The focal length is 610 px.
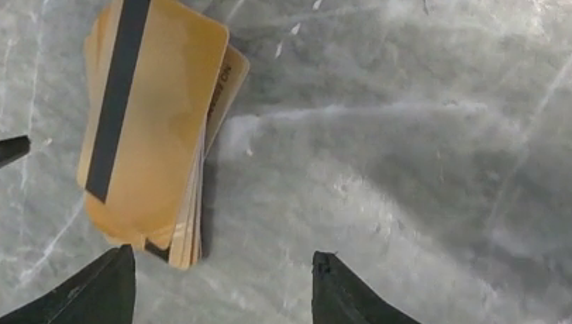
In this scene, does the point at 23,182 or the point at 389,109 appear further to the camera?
the point at 23,182

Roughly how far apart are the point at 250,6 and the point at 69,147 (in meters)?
0.113

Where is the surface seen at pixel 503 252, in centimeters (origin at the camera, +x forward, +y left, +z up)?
(16.7, -5.8, -2.5)

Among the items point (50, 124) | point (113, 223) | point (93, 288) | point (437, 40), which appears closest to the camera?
point (93, 288)

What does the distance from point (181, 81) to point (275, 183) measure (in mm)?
48

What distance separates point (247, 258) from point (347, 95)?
0.070 meters

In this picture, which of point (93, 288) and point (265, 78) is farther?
point (265, 78)

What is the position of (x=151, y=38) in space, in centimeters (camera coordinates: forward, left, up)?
(21.0, 4.7, 4.2)

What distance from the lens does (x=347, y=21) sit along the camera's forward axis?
18.1 cm

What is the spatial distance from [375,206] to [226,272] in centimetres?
6.7

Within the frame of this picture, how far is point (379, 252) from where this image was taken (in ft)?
0.613

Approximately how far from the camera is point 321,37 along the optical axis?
0.611 feet

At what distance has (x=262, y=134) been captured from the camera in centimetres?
20.4

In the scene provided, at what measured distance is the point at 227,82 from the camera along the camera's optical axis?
0.206 m

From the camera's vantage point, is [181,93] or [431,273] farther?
[181,93]

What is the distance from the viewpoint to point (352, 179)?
0.618 feet

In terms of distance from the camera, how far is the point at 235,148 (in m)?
0.211

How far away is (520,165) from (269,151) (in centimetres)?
7.8

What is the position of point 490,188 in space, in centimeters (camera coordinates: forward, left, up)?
(16.6, -5.4, -0.7)

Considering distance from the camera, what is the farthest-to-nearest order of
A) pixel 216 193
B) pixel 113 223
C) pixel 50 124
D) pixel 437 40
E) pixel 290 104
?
1. pixel 50 124
2. pixel 113 223
3. pixel 216 193
4. pixel 290 104
5. pixel 437 40

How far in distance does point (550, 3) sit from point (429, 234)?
6.8cm

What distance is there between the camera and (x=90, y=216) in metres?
0.245

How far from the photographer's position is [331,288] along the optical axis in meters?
0.114
